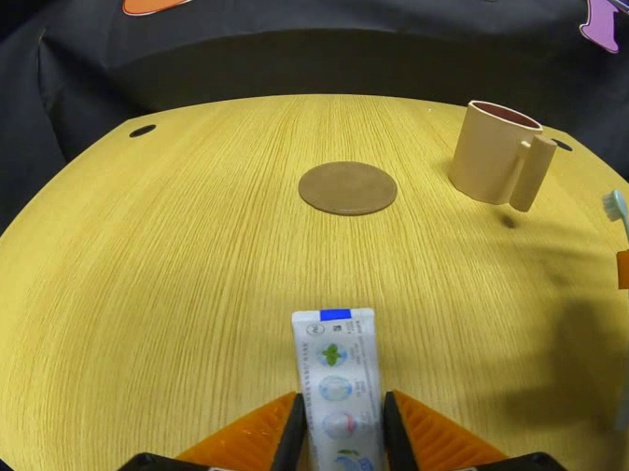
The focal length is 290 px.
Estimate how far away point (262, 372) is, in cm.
14.7
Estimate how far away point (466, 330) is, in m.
0.172
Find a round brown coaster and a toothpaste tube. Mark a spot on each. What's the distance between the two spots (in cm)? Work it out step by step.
Round brown coaster: at (345, 187), depth ≈ 25.4 cm
Toothpaste tube: at (333, 332), depth ≈ 13.3 cm
Offset in the image plane ≈ 12.0 cm
Depth offset = 25.4 - 13.3 = 12.1 cm
Distance = √(offset in the image plane² + depth offset²) = √(12.0² + 12.1²) = 17.0 cm
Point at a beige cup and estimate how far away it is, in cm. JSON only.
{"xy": [503, 148], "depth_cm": 20.5}
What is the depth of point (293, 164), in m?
0.281
